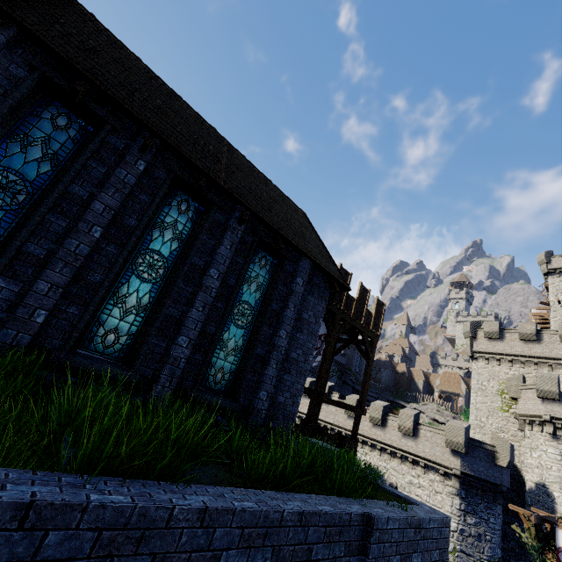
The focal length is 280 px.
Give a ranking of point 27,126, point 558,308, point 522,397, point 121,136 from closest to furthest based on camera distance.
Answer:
point 27,126 → point 121,136 → point 522,397 → point 558,308

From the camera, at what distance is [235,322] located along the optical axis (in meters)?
8.54

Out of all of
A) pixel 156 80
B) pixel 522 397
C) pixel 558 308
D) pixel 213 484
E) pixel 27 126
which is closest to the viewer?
pixel 213 484

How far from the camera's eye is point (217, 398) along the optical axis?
7598mm

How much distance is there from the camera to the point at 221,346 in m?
8.16

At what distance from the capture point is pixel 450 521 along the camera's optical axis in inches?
247

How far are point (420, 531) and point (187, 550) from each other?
4.99 m

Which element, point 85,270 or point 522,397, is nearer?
point 85,270

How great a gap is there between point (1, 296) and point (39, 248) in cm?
106

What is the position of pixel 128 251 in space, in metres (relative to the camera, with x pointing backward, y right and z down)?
(-6.55, -3.55, -0.69)

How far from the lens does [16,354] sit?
16.5 feet

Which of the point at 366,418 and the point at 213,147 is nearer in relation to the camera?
the point at 213,147

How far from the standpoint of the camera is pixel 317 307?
10953 mm

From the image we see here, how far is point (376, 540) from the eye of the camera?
4457 millimetres

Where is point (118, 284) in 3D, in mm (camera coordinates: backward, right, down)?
(-6586, -3797, 72)

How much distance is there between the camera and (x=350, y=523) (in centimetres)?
425

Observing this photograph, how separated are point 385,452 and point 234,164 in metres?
28.4

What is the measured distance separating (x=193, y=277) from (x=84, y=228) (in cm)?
263

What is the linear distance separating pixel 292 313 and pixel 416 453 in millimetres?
22973

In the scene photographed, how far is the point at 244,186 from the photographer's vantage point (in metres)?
9.32

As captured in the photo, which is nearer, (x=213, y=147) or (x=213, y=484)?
(x=213, y=484)

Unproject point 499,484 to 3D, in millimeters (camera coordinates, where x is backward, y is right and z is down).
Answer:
(-21297, 16538, 15407)

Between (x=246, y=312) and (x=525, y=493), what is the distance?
30.6 metres
